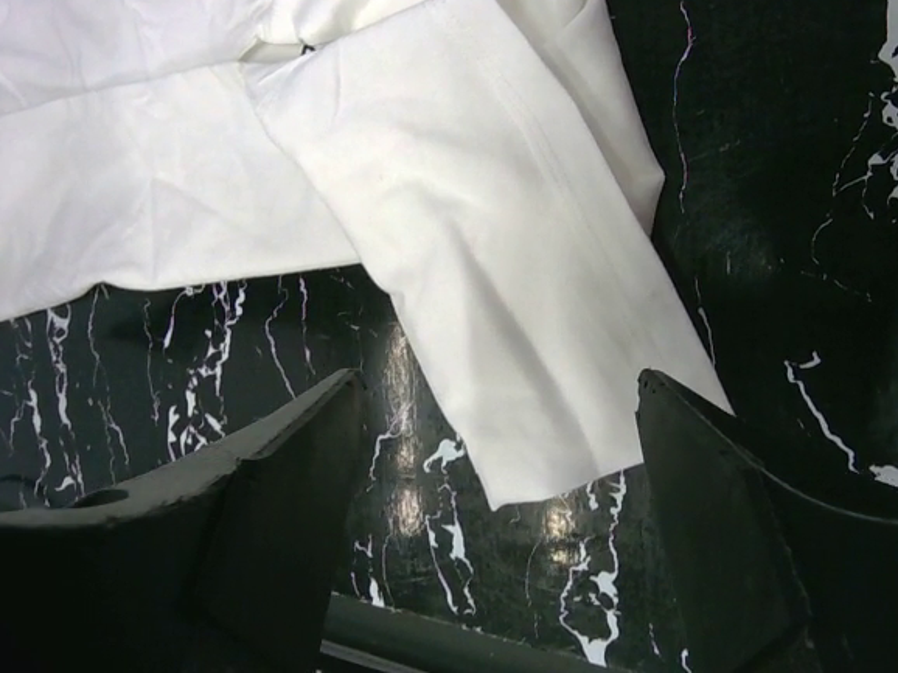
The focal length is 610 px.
Report the distance the white cloth near [491, 179] lies ahead of the fingertips along the gripper's heading. Tell me briefly. 8.2cm in the pointing direction.
Relative to my fingertips, how far to the side is the white cloth near [491, 179]? Tell me briefly. 0.2cm to the left or so.
